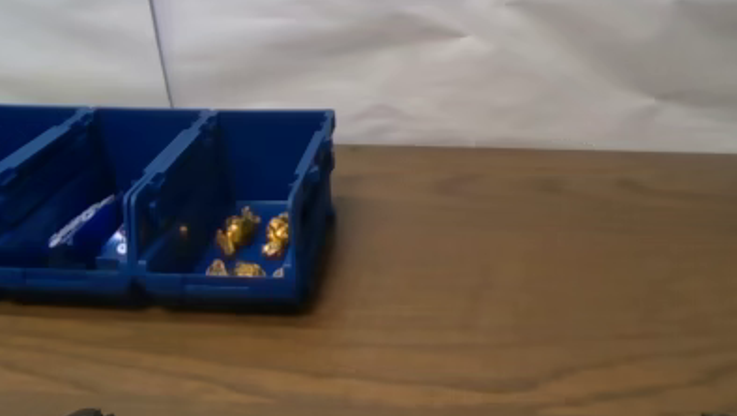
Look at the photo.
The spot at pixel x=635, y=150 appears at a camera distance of 22.6 inches.
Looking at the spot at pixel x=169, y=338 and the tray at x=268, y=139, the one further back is the tray at x=268, y=139.
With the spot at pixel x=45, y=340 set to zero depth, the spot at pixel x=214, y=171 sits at 3.6 inches.
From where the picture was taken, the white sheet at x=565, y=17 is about 20.7 inches away.
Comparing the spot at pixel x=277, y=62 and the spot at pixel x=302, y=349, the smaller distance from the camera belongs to the spot at pixel x=302, y=349.
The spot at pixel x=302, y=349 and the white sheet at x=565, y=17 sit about 14.4 inches from each other.
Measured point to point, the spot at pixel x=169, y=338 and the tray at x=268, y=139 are 7.0 inches apart.
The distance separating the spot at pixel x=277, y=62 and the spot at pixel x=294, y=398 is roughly 13.9 inches.
